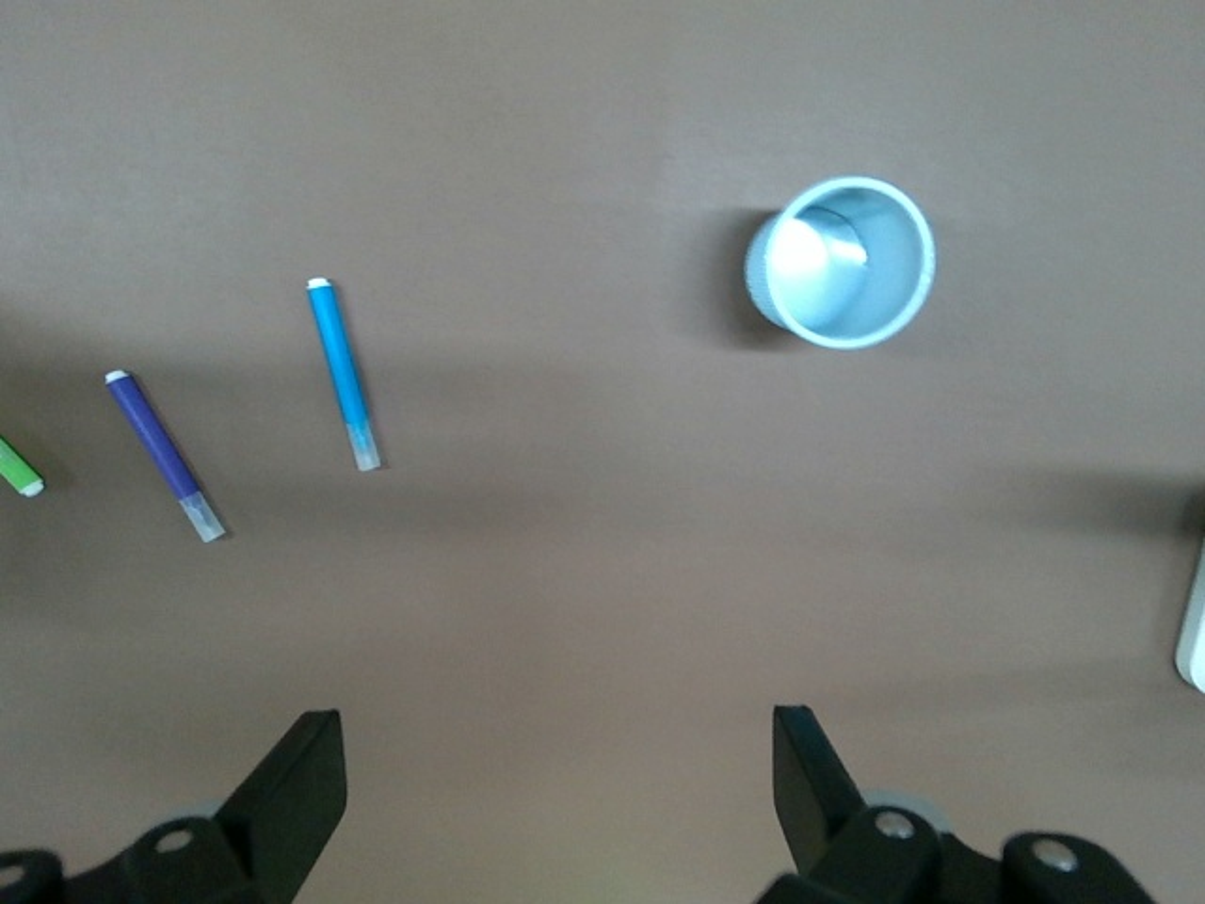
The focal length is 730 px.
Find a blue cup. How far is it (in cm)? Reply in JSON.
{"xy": [838, 268], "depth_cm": 47.3}
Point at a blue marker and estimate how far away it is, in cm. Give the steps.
Location: (324, 302)
Edge pixels: (317, 277), (370, 470)
Span in pixels = sqrt((370 - 317)**2 + (470 - 277)**2) = 200 px
Physical span ~ 13.3 cm
Distance from the camera = focal length * physical span / span in pixels = 730 * 13.3 / 200 = 48.5 cm
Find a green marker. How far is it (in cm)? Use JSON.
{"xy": [23, 479], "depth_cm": 50.7}
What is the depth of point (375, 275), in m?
0.485
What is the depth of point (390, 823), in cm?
58.7
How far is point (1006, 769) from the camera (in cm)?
56.8
